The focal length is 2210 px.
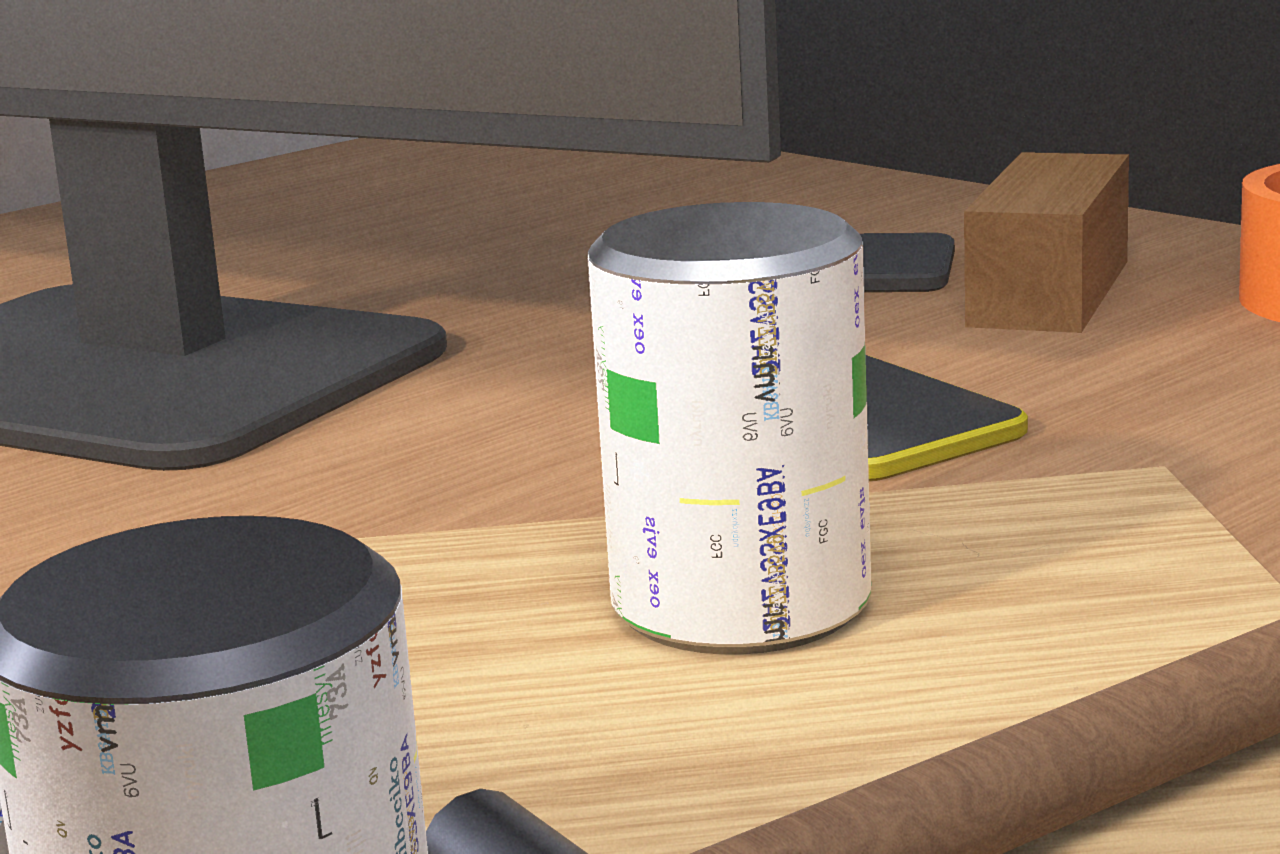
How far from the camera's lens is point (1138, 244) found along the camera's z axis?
99.3 centimetres

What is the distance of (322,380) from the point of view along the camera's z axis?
833 millimetres

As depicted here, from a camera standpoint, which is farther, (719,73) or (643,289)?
(719,73)

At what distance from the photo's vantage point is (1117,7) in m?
1.036

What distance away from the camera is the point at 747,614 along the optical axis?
59.2 cm

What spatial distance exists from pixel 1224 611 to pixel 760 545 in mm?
132

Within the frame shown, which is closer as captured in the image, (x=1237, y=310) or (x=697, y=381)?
(x=697, y=381)

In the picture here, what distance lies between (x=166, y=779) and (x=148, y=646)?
20mm

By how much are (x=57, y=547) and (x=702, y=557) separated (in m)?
0.237

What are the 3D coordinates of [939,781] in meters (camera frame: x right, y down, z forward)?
(0.064, 0.076, 0.474)

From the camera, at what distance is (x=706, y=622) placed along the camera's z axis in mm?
595

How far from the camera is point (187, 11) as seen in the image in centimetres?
80.7

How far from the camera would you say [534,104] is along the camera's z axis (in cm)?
74.4

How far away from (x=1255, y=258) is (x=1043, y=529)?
25.4cm

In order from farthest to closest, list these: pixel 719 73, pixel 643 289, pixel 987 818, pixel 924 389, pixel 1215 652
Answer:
pixel 924 389
pixel 719 73
pixel 643 289
pixel 1215 652
pixel 987 818

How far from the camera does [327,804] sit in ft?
1.091

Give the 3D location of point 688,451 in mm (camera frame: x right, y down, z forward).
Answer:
(13, 6, 580)
